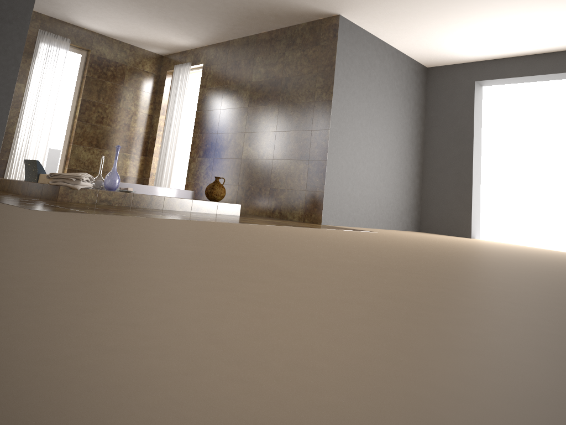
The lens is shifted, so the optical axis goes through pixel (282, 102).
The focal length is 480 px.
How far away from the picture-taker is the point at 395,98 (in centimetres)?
668

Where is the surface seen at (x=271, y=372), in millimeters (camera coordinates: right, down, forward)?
(-11, 266, 472)

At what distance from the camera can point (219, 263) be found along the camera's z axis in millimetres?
1229

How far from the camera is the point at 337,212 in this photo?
18.2 ft

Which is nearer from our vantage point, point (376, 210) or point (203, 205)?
point (203, 205)

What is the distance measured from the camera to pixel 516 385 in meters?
0.51

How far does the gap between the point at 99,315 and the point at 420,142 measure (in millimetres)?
6926

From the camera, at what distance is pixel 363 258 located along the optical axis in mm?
1813

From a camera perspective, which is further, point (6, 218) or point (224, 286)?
point (6, 218)

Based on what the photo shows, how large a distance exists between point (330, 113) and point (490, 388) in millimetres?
5100

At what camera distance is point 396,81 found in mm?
6740

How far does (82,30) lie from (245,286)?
727cm

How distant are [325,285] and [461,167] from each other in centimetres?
622

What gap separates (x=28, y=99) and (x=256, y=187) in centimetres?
347

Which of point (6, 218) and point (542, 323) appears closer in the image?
point (542, 323)

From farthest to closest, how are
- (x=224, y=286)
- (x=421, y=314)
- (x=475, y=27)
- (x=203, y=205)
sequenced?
(x=475, y=27)
(x=203, y=205)
(x=224, y=286)
(x=421, y=314)

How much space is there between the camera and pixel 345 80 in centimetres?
583

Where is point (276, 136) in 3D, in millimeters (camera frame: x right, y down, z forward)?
(-81, 432, 6086)

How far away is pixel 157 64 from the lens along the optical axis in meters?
8.32

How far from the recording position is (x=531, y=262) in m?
2.67

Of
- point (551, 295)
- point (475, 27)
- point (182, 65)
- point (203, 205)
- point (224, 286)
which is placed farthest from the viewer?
point (182, 65)

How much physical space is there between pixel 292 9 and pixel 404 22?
1392 mm

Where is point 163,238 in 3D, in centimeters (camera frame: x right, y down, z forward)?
(-43, 49, 171)
